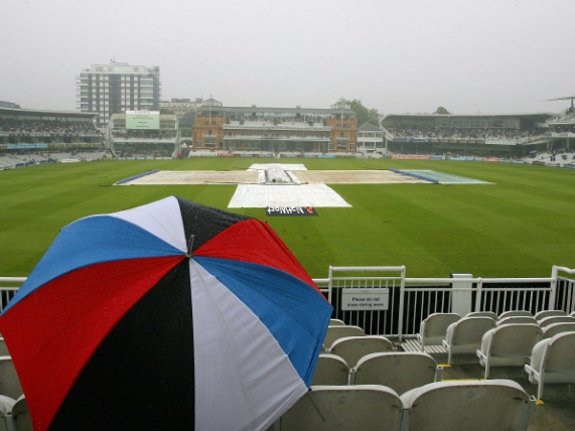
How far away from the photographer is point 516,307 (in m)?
9.07

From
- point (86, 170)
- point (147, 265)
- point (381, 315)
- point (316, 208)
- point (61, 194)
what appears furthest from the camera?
point (86, 170)

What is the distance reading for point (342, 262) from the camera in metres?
16.1

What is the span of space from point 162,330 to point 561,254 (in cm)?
1741

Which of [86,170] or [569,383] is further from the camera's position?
[86,170]

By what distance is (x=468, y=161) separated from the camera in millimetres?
79926

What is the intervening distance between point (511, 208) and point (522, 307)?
19136 mm

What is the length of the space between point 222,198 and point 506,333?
86.9 feet

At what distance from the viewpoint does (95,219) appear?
11.1 feet

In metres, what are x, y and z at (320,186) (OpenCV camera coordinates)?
(2.26, -1.95, 37.74)

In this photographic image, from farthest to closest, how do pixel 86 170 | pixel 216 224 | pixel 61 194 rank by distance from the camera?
pixel 86 170 → pixel 61 194 → pixel 216 224

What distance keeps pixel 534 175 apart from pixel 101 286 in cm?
5273

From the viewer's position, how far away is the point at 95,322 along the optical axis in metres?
2.57

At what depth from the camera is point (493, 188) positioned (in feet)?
122

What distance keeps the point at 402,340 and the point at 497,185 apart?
1359 inches

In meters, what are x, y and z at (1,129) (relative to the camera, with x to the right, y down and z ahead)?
(-40.03, -12.04, 76.85)

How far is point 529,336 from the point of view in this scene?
212 inches

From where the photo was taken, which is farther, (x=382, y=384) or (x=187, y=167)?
(x=187, y=167)

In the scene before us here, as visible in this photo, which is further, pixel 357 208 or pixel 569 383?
pixel 357 208

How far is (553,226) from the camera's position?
2250 centimetres

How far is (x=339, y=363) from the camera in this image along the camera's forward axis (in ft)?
12.4

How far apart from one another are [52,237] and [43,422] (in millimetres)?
19057

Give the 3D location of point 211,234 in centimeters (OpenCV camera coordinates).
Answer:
(-44, 11, 318)
